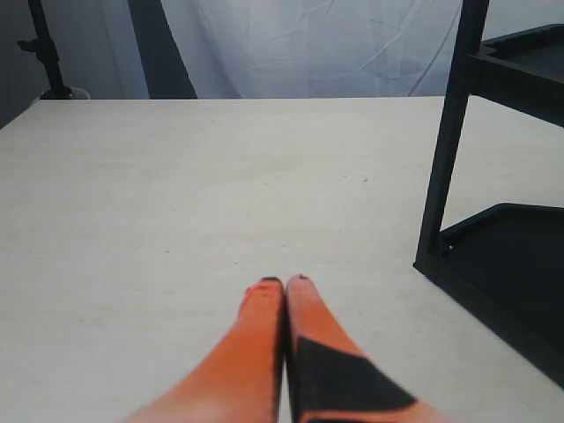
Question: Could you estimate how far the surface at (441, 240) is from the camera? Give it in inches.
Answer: 14.4 in

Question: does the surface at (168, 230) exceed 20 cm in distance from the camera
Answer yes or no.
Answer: Yes

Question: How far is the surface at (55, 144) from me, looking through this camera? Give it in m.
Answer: 0.588 m

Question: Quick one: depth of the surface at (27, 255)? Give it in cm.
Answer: 40.6 cm

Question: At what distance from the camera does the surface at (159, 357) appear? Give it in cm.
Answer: 31.2 cm

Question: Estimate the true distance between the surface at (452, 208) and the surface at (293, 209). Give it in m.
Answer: 0.161 m

